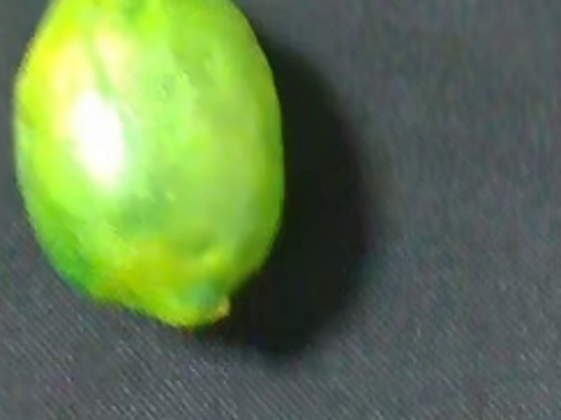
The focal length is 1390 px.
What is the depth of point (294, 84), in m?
0.364
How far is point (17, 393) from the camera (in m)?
0.360
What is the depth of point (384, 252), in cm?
35.9
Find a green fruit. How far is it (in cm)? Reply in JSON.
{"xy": [148, 139], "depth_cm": 30.6}
